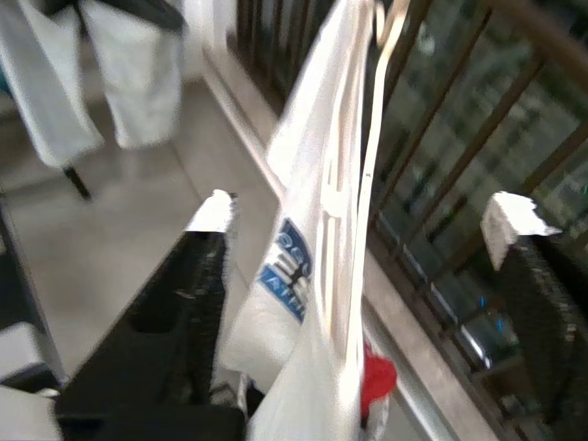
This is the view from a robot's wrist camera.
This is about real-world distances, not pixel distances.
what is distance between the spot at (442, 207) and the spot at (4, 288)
approx 0.823 meters
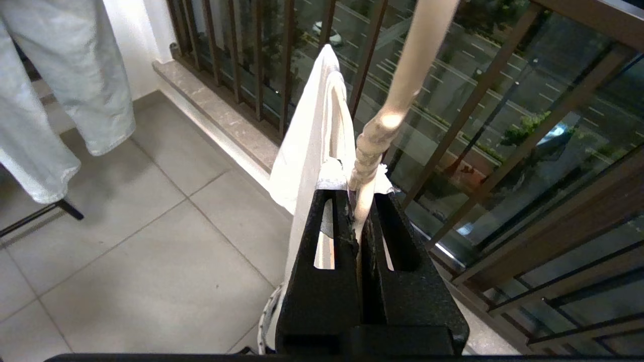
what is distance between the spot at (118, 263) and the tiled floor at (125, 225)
approx 0.159 meters
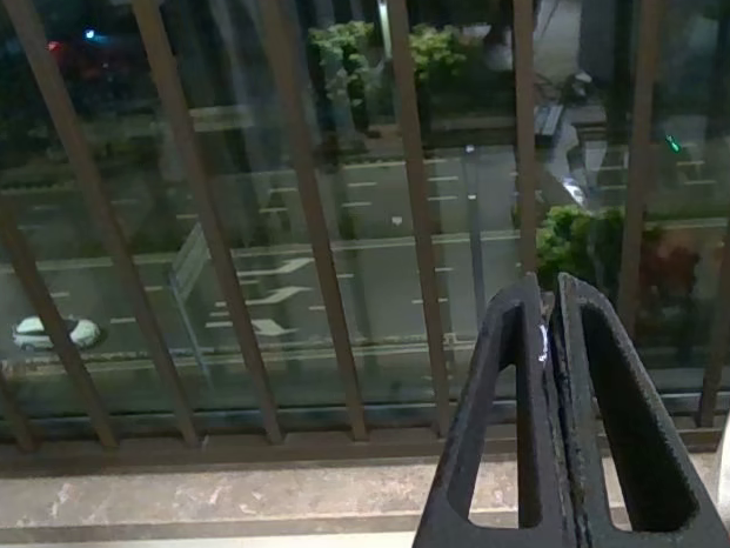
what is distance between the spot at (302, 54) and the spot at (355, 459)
approx 0.604 meters
